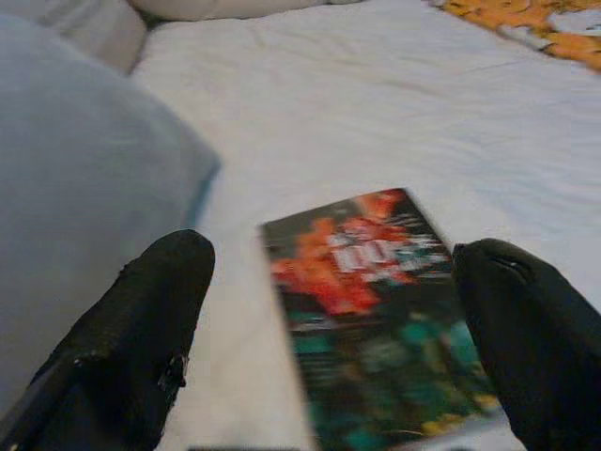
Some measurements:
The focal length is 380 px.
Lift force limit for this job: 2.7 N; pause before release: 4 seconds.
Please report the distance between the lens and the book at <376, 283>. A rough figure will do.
About 30cm
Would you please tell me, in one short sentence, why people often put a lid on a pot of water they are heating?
A lid keeps heat in, so the water boils sooner.
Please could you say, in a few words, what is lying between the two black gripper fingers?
A book with a colourful cover
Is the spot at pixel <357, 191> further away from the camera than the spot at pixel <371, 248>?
Yes
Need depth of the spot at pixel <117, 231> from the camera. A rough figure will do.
About 24cm
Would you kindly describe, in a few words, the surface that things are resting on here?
A soft, whitish fabric surface
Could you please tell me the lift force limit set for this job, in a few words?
2.7 N
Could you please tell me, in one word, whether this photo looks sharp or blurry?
Blurry
